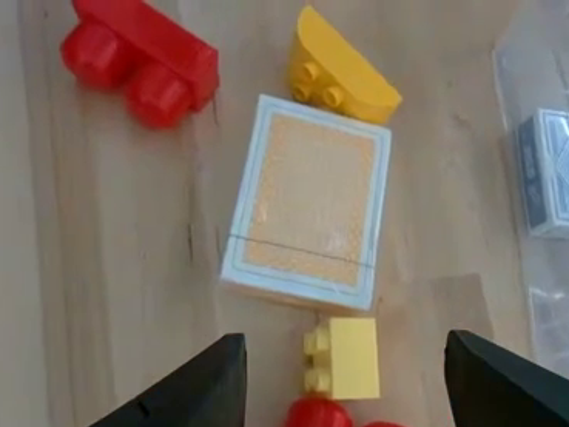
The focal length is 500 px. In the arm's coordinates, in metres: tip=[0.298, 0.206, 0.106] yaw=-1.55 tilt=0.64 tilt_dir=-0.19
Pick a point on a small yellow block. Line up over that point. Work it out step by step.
Small yellow block: pixel (341, 359)
Spot straight below the gripper: (293, 388)
Gap right in the image: about 0.016 m
Gap up in the image: about 0.010 m
Image right, in the arm's axes = (cos(yaw), sin(yaw)) = (cos(-1.55), sin(-1.55)) = (0.021, -1.000)
Image up, in the arm's axes = (-sin(yaw), cos(yaw)) = (1.000, 0.021)
Move = gap right * image right + gap up * image up = 0.016 * (0.021, -1.000) + 0.010 * (1.000, 0.021) = (0.010, -0.016) m
Goal = tip + move = (0.298, 0.206) + (0.010, -0.016) = (0.308, 0.190) m
Length of the move = sqrt(0.010^2 + (-0.016)^2) = 0.019 m
Lined up before the move (within 0.02 m)? 0.019 < 0.02, so yes
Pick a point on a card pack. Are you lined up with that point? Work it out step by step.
Card pack: pixel (307, 199)
Spot straight below the gripper: (293, 388)
Gap right in the image: about 0.004 m
Gap up in the image: about 0.081 m
Image right, in the arm's axes = (cos(yaw), sin(yaw)) = (cos(-1.55), sin(-1.55)) = (0.021, -1.000)
Image up, in the arm's axes = (-sin(yaw), cos(yaw)) = (1.000, 0.021)
Move = gap right * image right + gap up * image up = 0.004 * (0.021, -1.000) + 0.081 * (1.000, 0.021) = (0.081, -0.002) m
Goal = tip + move = (0.298, 0.206) + (0.081, -0.002) = (0.379, 0.204) m
Length of the move = sqrt(0.081^2 + (-0.002)^2) = 0.081 m
Lined up (within 0.02 m)? 0.081 >= 0.02, so no
